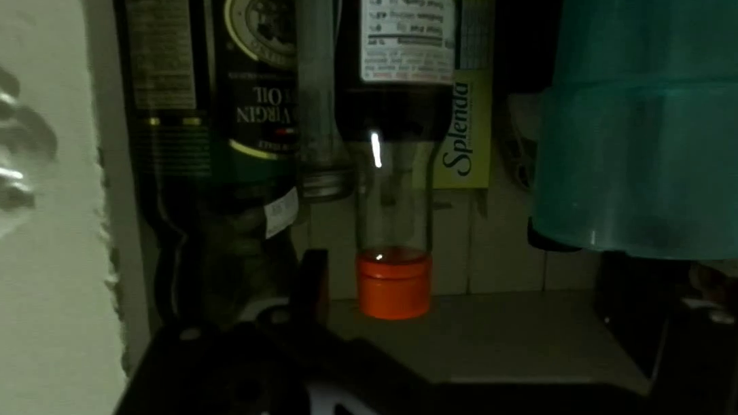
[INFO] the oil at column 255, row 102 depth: 7.6 in.
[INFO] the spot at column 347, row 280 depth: 20.7 in.
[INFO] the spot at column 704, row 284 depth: 16.4 in.
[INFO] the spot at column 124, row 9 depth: 7.2 in.
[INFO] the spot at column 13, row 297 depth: 5.7 in.
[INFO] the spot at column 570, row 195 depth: 8.6 in.
